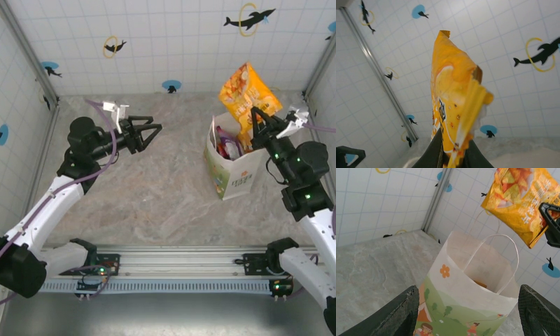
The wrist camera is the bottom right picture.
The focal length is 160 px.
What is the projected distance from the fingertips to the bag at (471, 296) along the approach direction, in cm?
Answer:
13.6 centimetres
